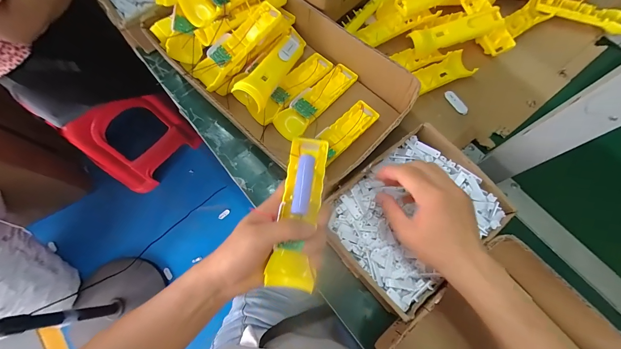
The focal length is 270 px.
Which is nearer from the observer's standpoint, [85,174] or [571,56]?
[571,56]

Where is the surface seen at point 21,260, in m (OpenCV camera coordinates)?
(-0.926, 0.274, 0.864)

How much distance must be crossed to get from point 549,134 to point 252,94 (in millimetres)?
368

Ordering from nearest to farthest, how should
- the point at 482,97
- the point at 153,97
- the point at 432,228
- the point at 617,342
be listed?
the point at 432,228, the point at 617,342, the point at 482,97, the point at 153,97

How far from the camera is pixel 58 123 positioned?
2.525ft

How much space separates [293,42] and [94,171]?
47.42 inches

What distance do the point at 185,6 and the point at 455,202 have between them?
1.473ft

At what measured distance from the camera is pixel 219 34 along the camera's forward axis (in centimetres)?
40.8

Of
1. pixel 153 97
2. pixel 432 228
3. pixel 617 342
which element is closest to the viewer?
pixel 432 228

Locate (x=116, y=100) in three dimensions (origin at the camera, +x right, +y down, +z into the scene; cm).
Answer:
(-61.9, -23.6, 85.9)

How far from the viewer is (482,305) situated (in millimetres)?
251

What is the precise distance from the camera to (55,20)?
563 mm

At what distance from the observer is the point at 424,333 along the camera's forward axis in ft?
1.22

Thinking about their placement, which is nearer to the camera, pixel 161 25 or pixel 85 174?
pixel 161 25

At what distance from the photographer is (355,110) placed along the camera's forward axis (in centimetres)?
43.5

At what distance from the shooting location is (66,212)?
118.6 cm

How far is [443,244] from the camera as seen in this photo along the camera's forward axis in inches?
10.63

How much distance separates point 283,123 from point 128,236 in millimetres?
1160

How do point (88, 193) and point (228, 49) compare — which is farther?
point (88, 193)

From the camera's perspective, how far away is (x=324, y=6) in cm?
44.3

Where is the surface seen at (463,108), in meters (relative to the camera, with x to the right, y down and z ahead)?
(0.262, -0.113, 0.462)

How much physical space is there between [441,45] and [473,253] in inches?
15.33

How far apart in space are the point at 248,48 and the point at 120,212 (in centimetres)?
117.0
